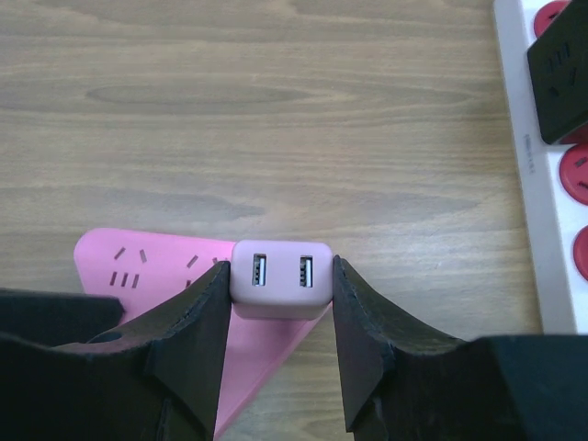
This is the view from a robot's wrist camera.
Find the distance between the surface at (161, 154) and the camera. I need it in mm. Reply in plain English. Answer: About 241 mm.
What distance is the surface at (84, 113) from the camera at in mm? Reply in plain English. Answer: Around 249 mm.
From where the camera is, is the surface at (401, 244) the more distant one compared to the surface at (374, 357)? Return a boolean. Answer: True
If I drew a straight line from the surface at (374, 357) to the surface at (161, 154), how long would it be in mm? Reply in plain English. Answer: Approximately 215 mm.
Work out how far the surface at (46, 210) is from the camera's viewpoint. I need it in mm. Reply in plain English. Answer: That's 239 mm.
